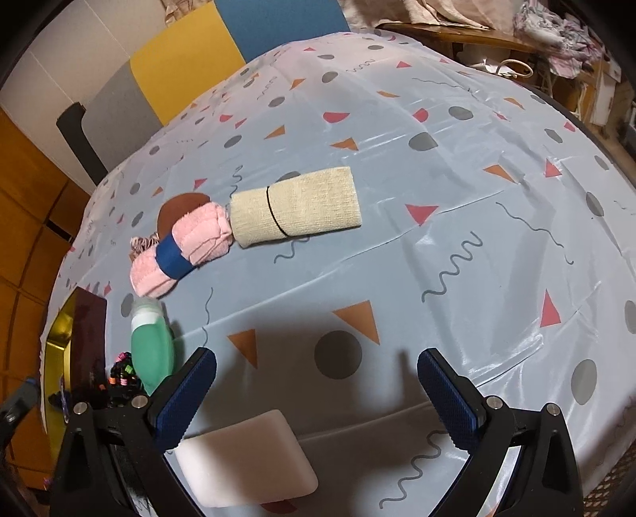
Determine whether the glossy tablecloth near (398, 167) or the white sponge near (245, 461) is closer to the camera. The white sponge
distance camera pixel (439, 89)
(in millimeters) 228 millimeters
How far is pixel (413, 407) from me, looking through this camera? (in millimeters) 119 millimeters
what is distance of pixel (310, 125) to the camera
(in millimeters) 262 millimeters
